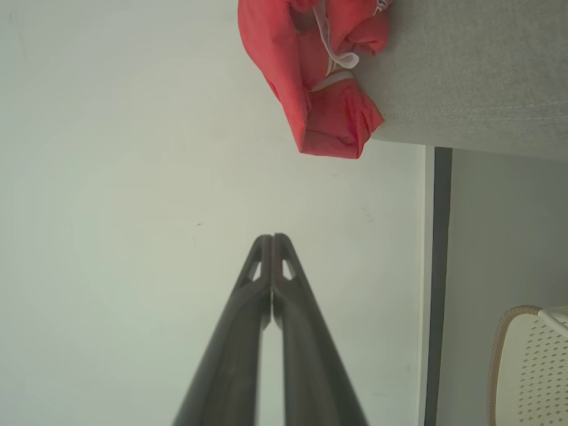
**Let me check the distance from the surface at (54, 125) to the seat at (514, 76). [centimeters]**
About 66 cm.

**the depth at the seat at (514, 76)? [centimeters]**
About 14 cm.

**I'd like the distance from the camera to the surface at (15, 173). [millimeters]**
About 535 mm.

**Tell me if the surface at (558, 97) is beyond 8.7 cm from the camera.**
Yep.

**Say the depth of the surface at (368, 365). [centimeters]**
About 77 cm.

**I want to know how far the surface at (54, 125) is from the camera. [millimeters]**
About 526 mm.

